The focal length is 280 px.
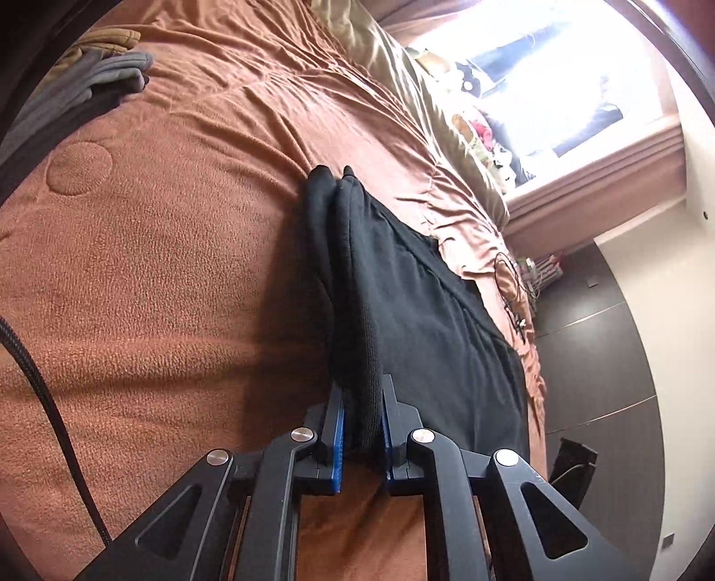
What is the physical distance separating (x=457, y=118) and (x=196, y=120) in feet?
5.076

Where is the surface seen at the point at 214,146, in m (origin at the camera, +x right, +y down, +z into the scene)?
(-0.125, -0.141, 0.184)

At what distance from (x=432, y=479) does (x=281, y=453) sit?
0.041 meters

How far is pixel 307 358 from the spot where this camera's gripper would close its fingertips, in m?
0.066

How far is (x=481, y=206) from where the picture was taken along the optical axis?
103.4 centimetres

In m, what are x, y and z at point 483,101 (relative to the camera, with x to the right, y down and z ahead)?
(0.890, -1.487, 1.401)

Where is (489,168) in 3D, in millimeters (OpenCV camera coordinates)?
(813, -876, 1414)

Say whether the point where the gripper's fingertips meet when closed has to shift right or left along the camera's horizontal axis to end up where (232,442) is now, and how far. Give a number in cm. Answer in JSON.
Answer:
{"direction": "left", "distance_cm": 6.8}

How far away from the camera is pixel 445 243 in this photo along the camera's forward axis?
535mm

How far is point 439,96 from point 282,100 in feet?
4.135

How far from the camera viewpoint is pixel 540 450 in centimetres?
65.3

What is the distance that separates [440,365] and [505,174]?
178.0 centimetres

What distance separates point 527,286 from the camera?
5.266ft

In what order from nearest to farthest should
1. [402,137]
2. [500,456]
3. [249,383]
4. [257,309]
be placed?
1. [500,456]
2. [249,383]
3. [257,309]
4. [402,137]

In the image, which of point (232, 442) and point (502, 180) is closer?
point (232, 442)

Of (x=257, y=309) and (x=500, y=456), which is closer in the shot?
(x=500, y=456)

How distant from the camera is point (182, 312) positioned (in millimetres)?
132

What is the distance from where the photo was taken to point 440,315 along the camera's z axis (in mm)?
317

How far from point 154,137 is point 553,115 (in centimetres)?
241.6

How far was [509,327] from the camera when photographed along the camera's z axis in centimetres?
72.8

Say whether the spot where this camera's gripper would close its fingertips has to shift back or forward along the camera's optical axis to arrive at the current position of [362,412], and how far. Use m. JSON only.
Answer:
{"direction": "back", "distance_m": 0.031}

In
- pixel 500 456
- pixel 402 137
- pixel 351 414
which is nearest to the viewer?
pixel 500 456

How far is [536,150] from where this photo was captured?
1625 millimetres

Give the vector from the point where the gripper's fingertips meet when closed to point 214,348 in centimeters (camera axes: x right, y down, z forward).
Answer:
(-8.1, -1.3, 0.8)

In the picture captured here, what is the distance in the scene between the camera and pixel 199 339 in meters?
0.134

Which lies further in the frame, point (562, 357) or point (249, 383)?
point (562, 357)

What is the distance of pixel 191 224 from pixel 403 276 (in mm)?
214
